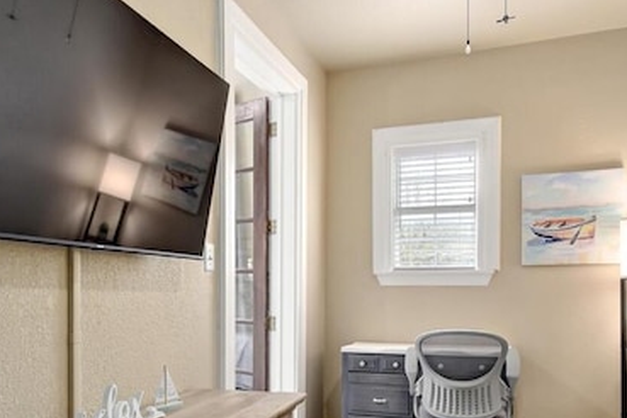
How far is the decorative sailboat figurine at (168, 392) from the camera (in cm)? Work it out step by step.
Opposite edges: (162, 367), (179, 407)
Physical span ≈ 15.1 cm
Span in the image = sqrt((179 - 162)^2 + (407 - 367)^2) = 43 px
Focal length ≈ 560 px
Depth = focal length * physical span / span in the image = 560 * 15.1 / 43 = 196.7 cm
